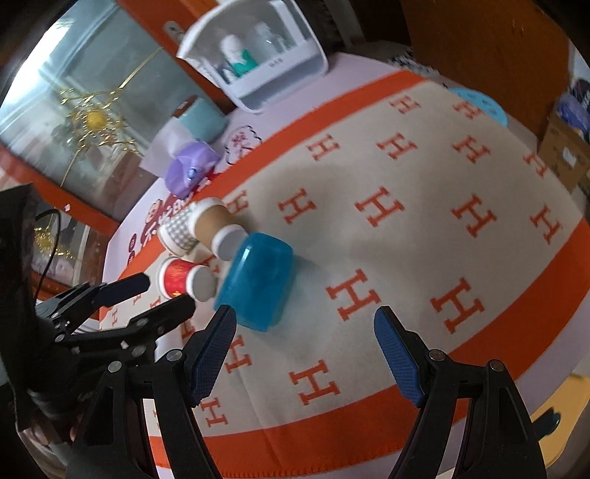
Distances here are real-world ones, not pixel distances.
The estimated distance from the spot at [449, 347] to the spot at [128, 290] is thirteen inches.
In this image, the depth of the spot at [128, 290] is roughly six inches.
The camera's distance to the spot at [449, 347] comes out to seven inches.
